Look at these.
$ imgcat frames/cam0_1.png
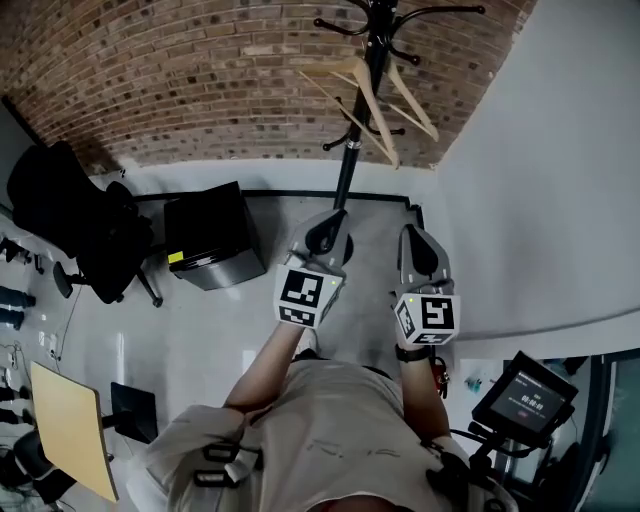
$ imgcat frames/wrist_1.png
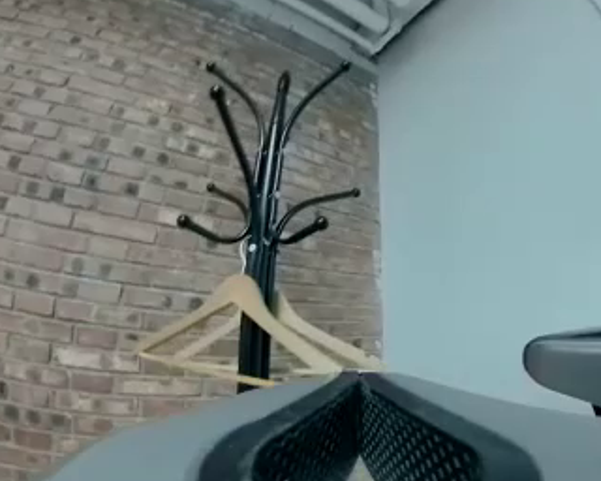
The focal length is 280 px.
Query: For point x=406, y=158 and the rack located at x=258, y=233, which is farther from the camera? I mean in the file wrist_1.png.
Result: Point x=406, y=158.
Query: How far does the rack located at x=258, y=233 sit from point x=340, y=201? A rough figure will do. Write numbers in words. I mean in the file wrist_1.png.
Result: Sixty-six centimetres.
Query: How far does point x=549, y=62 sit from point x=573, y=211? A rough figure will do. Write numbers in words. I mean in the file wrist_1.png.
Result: Forty-eight centimetres.
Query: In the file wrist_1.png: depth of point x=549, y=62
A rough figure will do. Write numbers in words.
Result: Fifty-seven centimetres.
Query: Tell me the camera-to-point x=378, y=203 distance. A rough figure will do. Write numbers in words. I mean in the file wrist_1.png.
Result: One hundred sixteen centimetres.
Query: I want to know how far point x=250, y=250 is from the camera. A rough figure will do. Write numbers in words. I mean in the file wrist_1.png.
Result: Forty-six centimetres.
